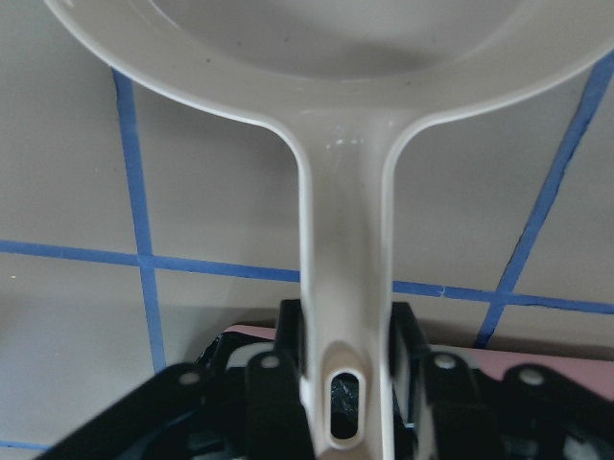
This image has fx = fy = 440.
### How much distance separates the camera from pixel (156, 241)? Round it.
~0.27 meters

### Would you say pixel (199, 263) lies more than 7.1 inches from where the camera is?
yes

